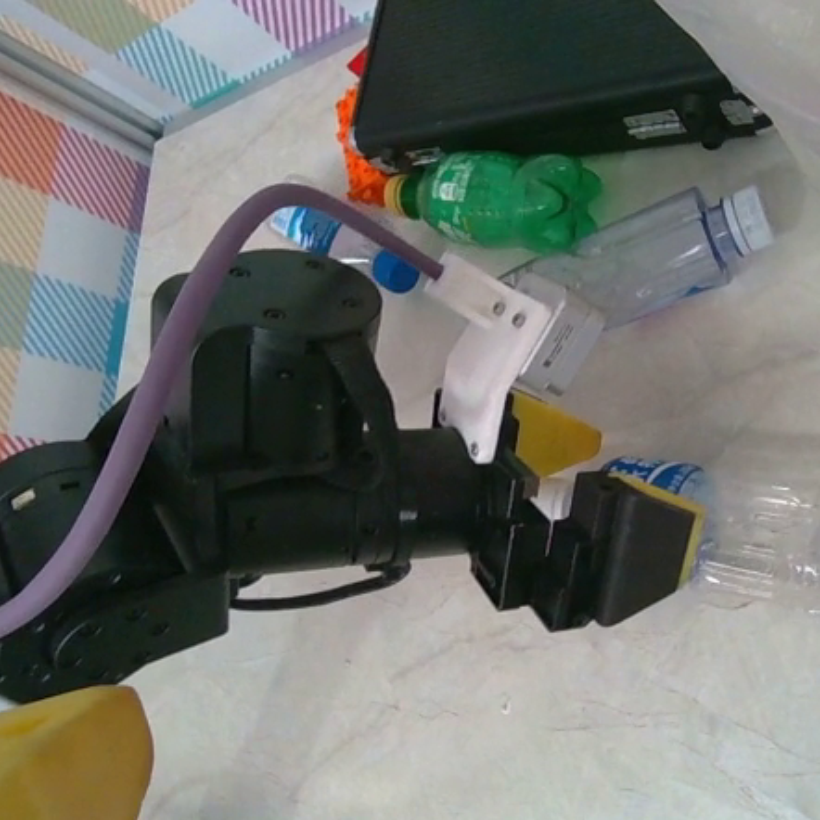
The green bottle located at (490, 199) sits 15.9 in from the gripper's fingertips.
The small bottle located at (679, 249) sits 13.2 in from the gripper's fingertips.
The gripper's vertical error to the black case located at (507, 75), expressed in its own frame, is 3.2 in up.
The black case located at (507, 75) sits 17.4 in from the gripper's fingertips.
